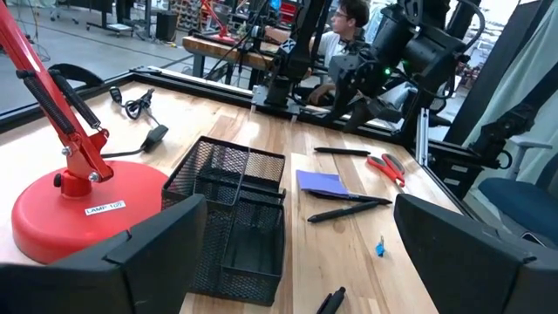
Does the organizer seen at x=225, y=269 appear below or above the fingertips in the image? The organizer seen at x=225, y=269 appears below the fingertips in the image.
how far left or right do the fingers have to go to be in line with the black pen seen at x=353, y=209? Something like 0.10 meters to the right.
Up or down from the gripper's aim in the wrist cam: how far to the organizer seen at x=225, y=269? 0.11 meters down.
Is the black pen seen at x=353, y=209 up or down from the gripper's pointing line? The gripper should go down.
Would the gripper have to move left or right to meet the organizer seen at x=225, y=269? Should be left.
